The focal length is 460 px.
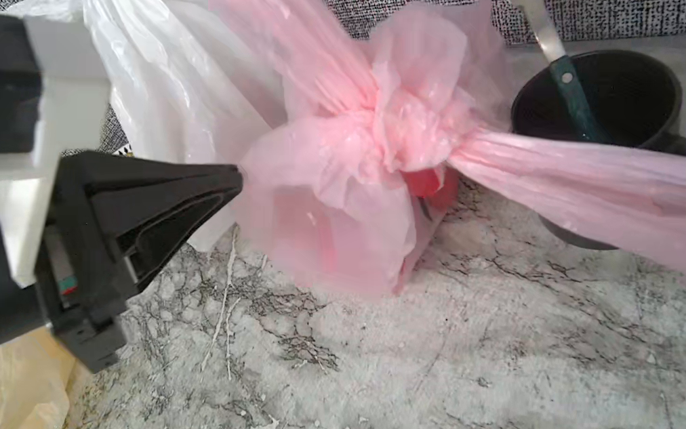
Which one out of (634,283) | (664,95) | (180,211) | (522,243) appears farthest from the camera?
(522,243)

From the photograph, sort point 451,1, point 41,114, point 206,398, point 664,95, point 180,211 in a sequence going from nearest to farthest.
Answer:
point 41,114, point 180,211, point 664,95, point 206,398, point 451,1

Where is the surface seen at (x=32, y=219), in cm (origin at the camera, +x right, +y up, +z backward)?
(-10.1, -0.2, -13.4)

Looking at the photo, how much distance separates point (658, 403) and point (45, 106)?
1.119ft

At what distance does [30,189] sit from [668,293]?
1.168 feet

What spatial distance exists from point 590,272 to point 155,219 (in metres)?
0.296

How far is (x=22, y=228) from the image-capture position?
136mm

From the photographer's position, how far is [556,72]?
31.1 centimetres

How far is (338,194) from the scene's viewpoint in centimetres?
25.1

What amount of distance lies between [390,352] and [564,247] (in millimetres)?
149

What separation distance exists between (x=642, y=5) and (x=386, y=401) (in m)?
0.373

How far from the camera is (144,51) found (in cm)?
42.5

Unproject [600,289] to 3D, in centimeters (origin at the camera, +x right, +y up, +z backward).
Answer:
(17.0, -4.7, -33.5)

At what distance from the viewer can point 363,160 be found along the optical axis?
0.800ft

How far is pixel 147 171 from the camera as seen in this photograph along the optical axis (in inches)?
7.66

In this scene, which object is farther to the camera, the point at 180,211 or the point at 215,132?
the point at 215,132

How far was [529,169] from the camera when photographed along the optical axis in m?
0.224

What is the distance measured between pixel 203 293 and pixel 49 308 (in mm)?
364

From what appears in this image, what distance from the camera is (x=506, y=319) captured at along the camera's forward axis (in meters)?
0.353

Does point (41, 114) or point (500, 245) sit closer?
point (41, 114)

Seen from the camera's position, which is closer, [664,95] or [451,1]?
[664,95]

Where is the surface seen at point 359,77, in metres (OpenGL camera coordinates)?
(0.006, 0.063, -0.228)

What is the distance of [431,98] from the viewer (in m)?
0.232
